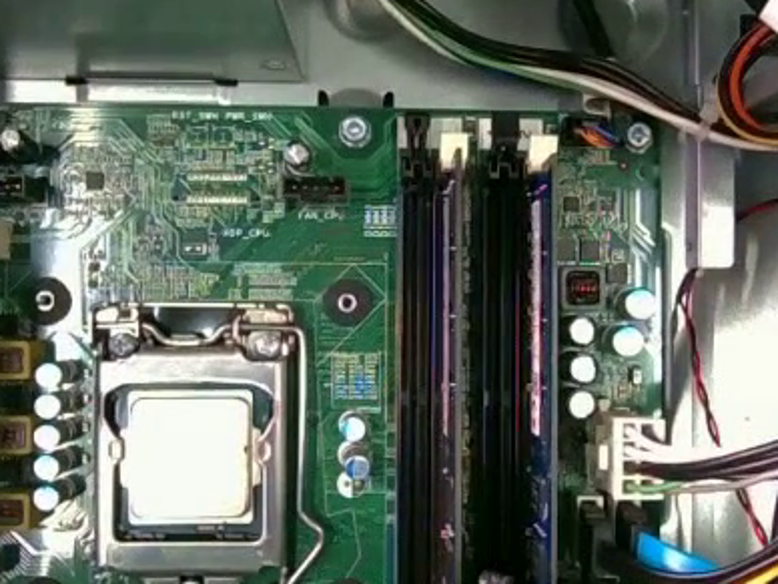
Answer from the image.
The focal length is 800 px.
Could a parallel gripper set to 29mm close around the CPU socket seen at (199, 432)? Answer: Nope.
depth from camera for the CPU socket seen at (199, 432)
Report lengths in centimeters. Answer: 19.3cm.
